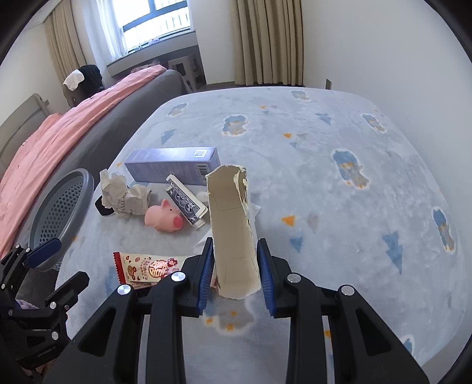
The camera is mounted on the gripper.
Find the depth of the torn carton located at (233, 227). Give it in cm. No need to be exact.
11

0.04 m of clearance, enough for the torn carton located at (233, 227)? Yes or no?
Yes.

